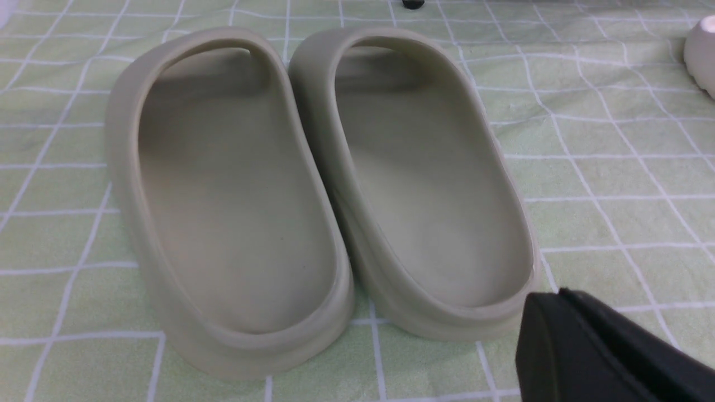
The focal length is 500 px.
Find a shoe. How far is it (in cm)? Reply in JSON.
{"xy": [222, 196], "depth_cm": 27.0}
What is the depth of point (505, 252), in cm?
24.3
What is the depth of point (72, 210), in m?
0.276
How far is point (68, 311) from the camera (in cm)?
23.2
